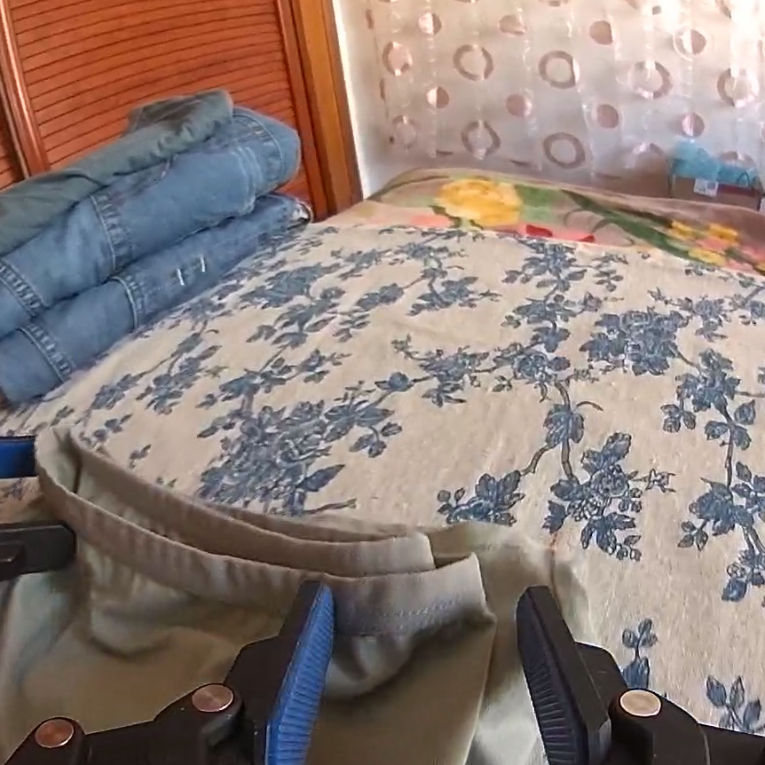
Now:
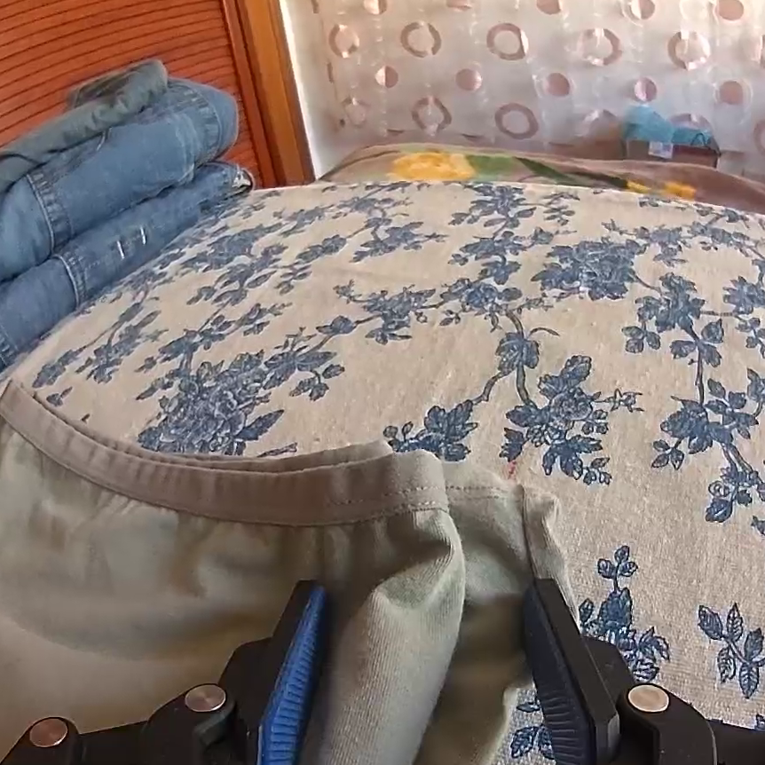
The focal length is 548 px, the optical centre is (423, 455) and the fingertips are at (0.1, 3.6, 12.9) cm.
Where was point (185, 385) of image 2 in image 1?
[247, 428]
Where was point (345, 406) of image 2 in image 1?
[402, 467]
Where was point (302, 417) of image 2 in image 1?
[361, 473]
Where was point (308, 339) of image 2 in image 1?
[367, 393]
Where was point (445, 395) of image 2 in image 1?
[496, 464]
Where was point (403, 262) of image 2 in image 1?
[458, 320]
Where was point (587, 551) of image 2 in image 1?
[614, 621]
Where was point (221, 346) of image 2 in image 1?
[282, 391]
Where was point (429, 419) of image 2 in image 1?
[480, 487]
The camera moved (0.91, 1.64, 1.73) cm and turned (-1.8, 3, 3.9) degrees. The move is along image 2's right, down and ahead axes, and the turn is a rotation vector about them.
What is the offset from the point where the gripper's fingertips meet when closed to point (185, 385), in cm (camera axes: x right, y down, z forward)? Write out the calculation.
Same point in image 1: (247, 428)
Lens distortion: too large to triangulate
Depth by eye ≈ 21.9 cm
Right of the camera ≈ -10.3 cm
Down from the camera ≈ -3.0 cm
From the fingertips = (right, down, depth) − fingertips = (-10.3, -3.0, 21.9) − (0.1, 3.6, 12.9) = (-10.4, -6.6, 9.0) cm
Between the fingers? no
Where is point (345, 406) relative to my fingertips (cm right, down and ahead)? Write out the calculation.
Same point in image 1: (402, 467)
Lens distortion: small
Corrected for the turn = (402, 467) rotated by (1.8, -3, -3.9) degrees = (373, 452)
Parallax in y = 452 − 406 = 46 px
Pixels from centre = 452 − 455 = -3 px
Depth = (focal length × move down − pixels from centre × move ahead) / parallax = (548 × 1.64 − (-3) × 1.73) / 46 = (898.72 − (-5.19)) / 46 = 903.91 / 46 = 19.7 cm
Right of the camera = (x − centre x) × depth / focal length = (345 − 423) × 19.7 / 548 = -2.8 cm
Down from the camera = (y − centre y) × depth / focal length = (406 − 455) × 19.7 / 548 = -1.8 cm
From the fingertips = (right, down, depth) − fingertips = (-2.8, -1.8, 19.7) − (0.1, 3.6, 12.9) = (-2.9, -5.4, 6.8) cm
Between the fingers? no
